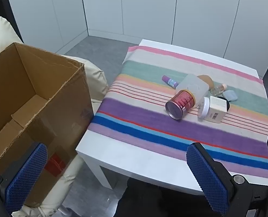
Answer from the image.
> Estimate depth: point (89,36). Use m. Number only.
1.609
> Work out how far point (230,140) is from the camera's viewpoint. Use m. Number only.
0.384
> From where this photo was taken, how far away is point (0,57) in m? Number only.
0.327
> Which is nearer to us in this shot, point (39,190) or point (142,11)?
point (39,190)
